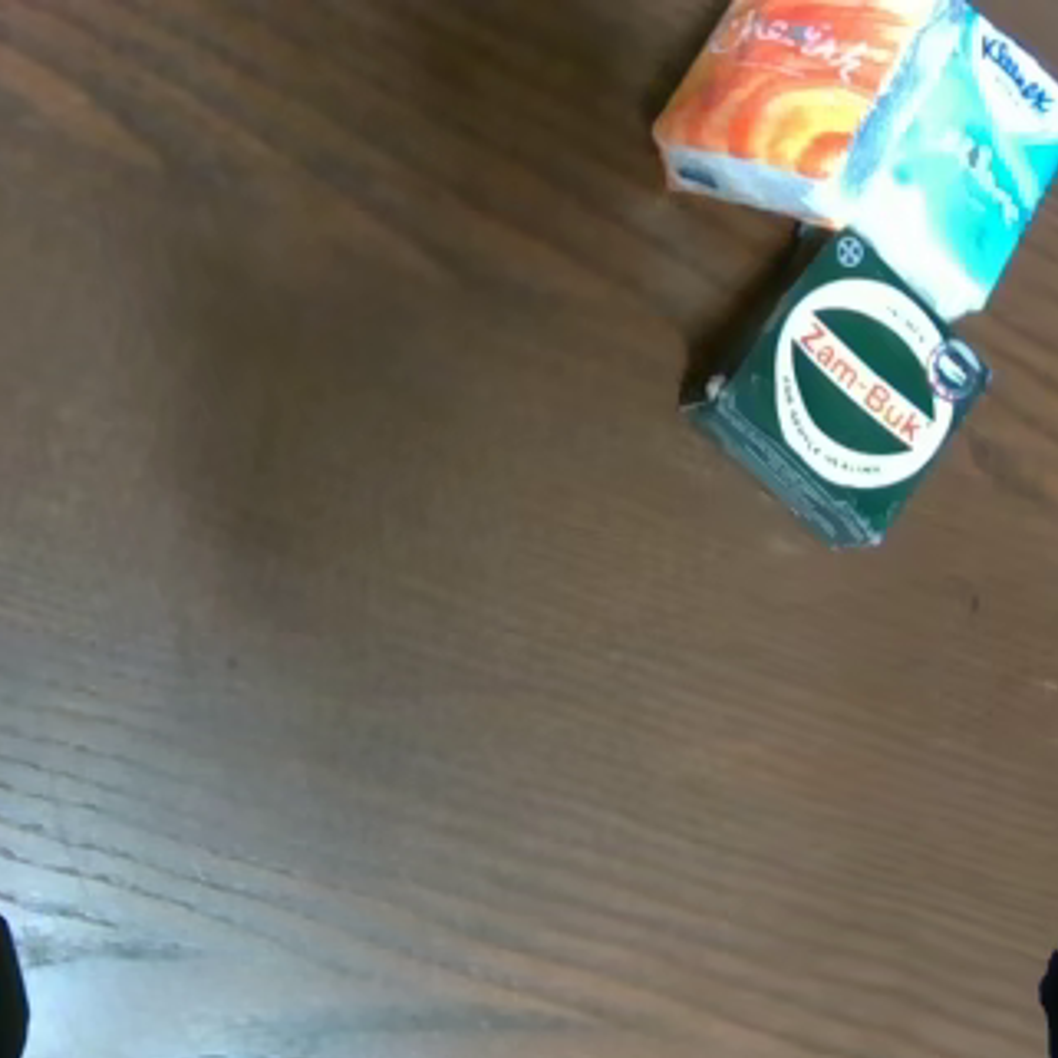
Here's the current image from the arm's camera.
The width across the packet at pixel (835, 407) works out to 6 cm.
The packet at pixel (835, 407) is at a depth of 28 cm.
